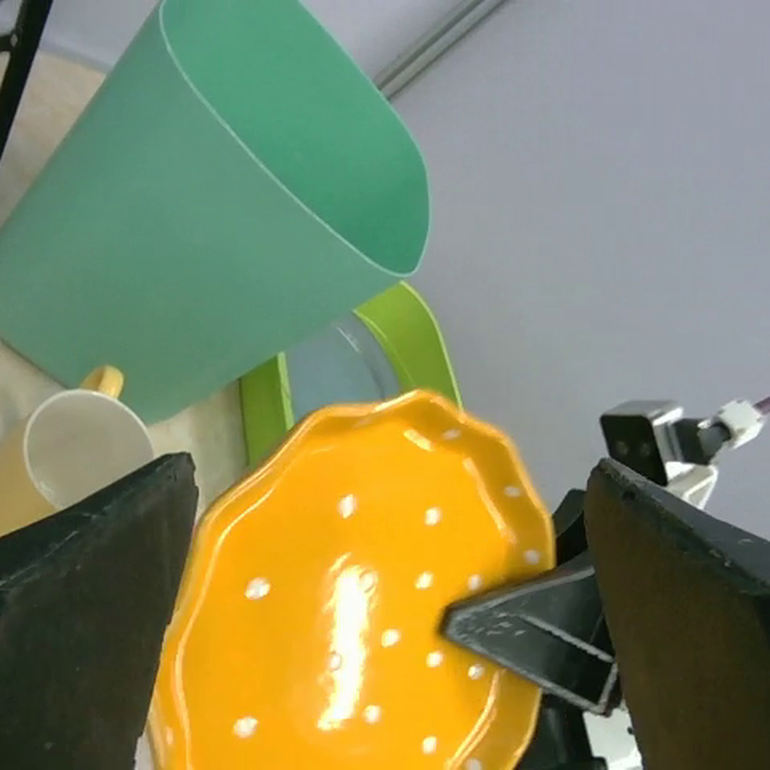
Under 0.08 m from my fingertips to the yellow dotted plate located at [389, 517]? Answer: Nope.
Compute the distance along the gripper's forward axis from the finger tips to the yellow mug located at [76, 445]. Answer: Around 0.168 m.
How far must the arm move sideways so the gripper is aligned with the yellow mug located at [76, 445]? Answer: Left: 0.192 m.
